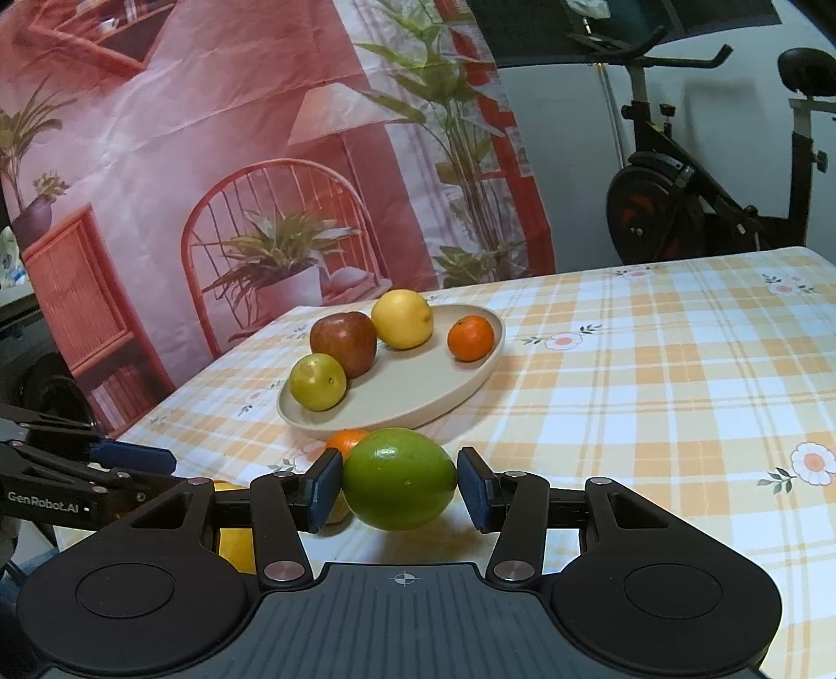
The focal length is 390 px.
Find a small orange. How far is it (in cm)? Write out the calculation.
Pixel: (468, 338)
Edge pixels: (451, 352), (490, 325)
Size in the image = sqrt((490 - 451)**2 + (352 - 325)**2) = 47 px
True size ~ 3.8 cm
Depth = focal length * true size / size in the image = 390 * 3.8 / 47 = 31.5 cm
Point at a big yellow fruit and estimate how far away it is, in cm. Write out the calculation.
Pixel: (402, 314)
Edge pixels: (392, 290), (414, 347)
Size in the image = sqrt((414 - 392)**2 + (347 - 290)**2) = 61 px
True size ~ 5.8 cm
Depth = focal length * true size / size in the image = 390 * 5.8 / 61 = 37.1 cm
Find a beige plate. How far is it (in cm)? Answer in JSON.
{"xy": [410, 387], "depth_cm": 31.1}
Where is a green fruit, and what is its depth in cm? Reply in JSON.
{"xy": [398, 477], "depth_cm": 13.1}
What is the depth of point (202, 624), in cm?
4.1
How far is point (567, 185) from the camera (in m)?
1.321
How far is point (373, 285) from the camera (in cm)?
86.9
